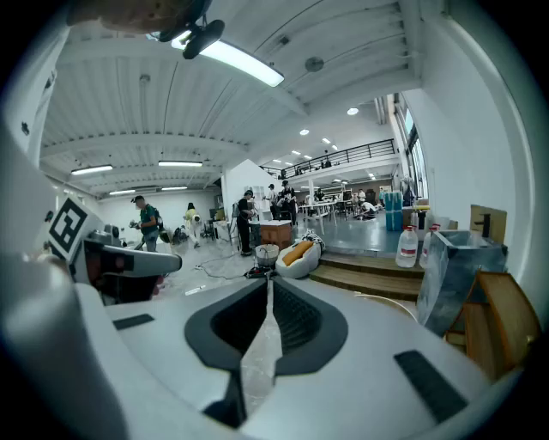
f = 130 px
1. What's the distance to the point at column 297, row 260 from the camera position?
~1.81 m
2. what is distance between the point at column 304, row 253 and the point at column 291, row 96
~2.50 m
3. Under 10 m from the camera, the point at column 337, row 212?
yes
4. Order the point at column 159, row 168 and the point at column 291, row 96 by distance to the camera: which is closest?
the point at column 291, row 96
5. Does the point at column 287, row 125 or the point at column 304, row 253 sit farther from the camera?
the point at column 287, row 125
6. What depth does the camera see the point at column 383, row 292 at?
~1.07 m
